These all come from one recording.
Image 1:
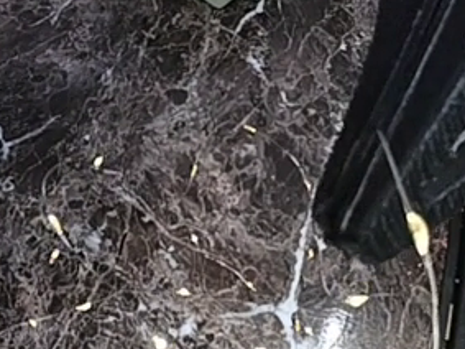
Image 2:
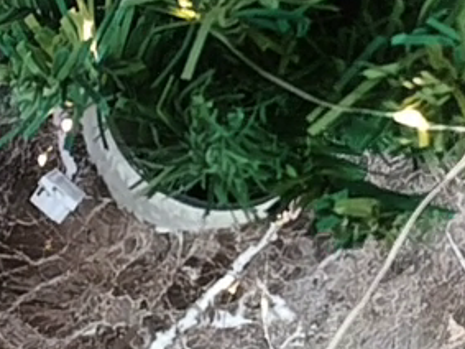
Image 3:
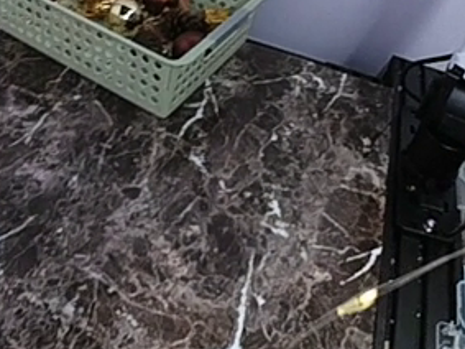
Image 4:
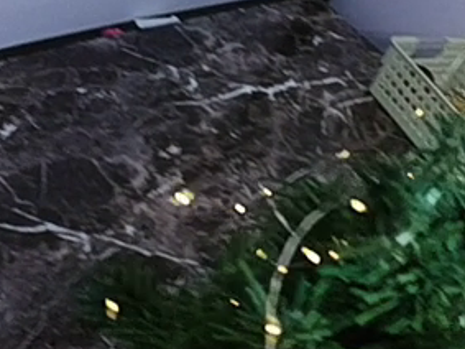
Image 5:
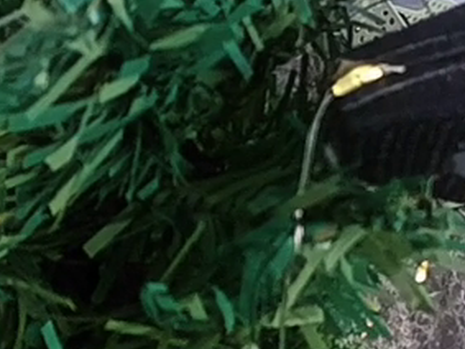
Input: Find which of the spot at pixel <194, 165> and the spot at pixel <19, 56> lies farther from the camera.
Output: the spot at pixel <194, 165>
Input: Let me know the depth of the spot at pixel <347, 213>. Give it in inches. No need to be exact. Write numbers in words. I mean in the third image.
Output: twenty-two inches
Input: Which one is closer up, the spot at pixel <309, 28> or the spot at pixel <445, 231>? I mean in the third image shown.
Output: the spot at pixel <445, 231>
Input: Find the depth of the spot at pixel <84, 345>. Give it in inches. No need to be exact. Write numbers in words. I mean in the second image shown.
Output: ten inches
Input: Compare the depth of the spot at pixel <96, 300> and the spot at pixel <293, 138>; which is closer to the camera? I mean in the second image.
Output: the spot at pixel <293, 138>
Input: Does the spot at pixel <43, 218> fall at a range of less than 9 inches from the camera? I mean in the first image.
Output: no
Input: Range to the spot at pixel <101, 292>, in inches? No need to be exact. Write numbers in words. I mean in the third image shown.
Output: eighteen inches
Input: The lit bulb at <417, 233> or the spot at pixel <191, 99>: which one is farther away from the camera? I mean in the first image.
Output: the spot at pixel <191, 99>
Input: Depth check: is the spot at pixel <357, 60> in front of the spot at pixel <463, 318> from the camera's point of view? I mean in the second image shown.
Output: yes
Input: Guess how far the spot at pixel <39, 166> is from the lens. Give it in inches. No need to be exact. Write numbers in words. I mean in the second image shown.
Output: ten inches
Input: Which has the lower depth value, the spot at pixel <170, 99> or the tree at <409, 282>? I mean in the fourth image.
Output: the tree at <409, 282>
